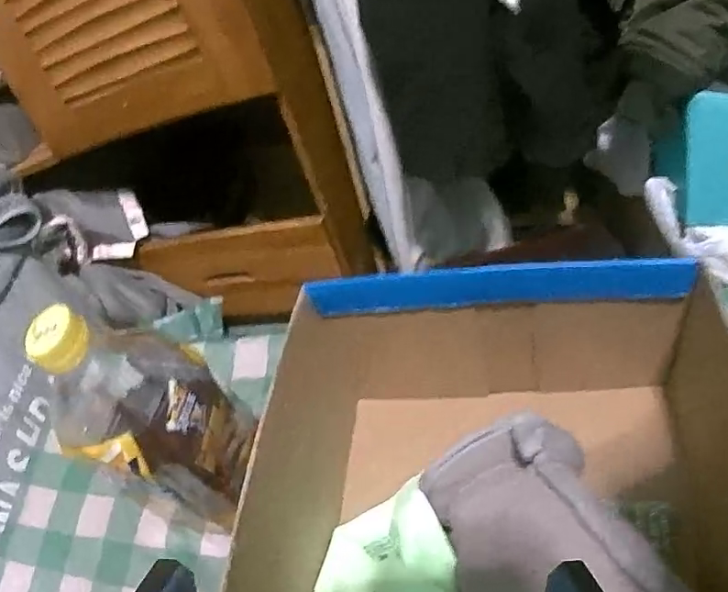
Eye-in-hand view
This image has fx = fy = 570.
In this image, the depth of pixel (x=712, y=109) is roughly 43.9 centimetres.
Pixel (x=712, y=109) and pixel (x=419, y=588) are 48.6 centimetres apart.
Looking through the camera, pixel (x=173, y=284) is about 93.3 centimetres away.
